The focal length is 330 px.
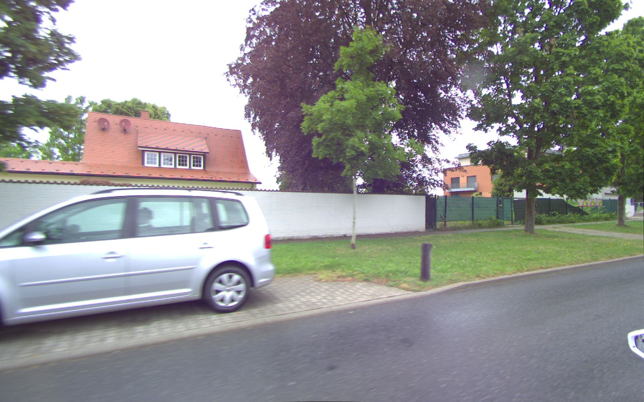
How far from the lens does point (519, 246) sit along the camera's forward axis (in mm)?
10975

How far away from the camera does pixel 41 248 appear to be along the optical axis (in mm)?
3548

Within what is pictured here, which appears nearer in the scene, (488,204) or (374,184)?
(374,184)

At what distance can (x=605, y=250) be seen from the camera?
10.5 metres

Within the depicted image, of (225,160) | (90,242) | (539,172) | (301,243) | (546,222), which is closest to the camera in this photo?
(90,242)

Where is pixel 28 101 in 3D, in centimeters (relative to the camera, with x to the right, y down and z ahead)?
(-550, -182, 614)

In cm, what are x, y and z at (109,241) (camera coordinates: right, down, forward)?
(-251, 43, 386)

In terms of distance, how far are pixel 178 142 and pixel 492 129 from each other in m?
23.5

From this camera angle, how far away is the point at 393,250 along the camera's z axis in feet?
32.3

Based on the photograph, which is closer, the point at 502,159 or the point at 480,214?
the point at 502,159

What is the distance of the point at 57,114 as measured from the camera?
6.37 meters

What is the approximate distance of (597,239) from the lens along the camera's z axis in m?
13.6

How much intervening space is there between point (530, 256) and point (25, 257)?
1027 centimetres

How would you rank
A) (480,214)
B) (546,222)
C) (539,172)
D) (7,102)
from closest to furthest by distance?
1. (7,102)
2. (539,172)
3. (480,214)
4. (546,222)

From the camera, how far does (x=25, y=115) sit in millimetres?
5649

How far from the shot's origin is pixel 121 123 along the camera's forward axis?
26.4 m

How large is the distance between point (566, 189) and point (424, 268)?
11.4m

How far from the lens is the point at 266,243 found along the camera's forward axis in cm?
502

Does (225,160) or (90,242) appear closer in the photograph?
(90,242)

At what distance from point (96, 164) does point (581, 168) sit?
97.0 feet

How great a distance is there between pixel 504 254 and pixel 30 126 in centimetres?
1102

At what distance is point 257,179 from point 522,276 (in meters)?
23.0

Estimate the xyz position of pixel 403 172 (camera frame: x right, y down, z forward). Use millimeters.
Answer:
(4006, -1532, 16803)
